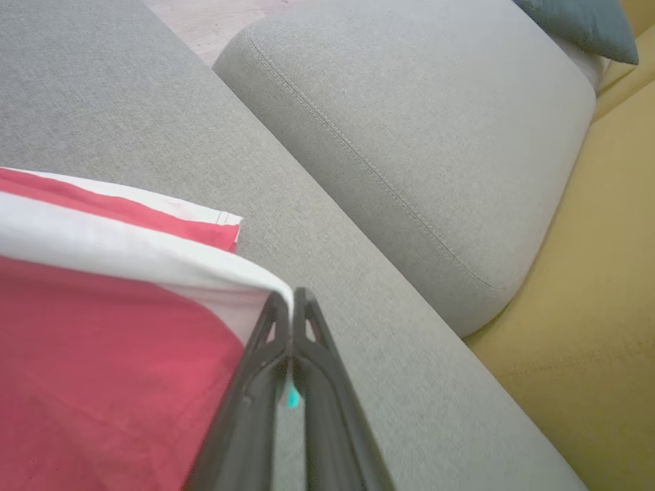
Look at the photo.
quick check: the surface at (30, 64) or the surface at (486, 112) closer to cam? Answer: surface at (30, 64)
quick check: the surface at (499, 151) or the surface at (487, 303) closer to cam? Answer: surface at (487, 303)
quick check: the surface at (538, 388) or the surface at (310, 216) closer to cam? Answer: surface at (310, 216)
What's the range from the camera to the surface at (462, 84) (centimeters)? Leave out the unit. Answer: 61.8
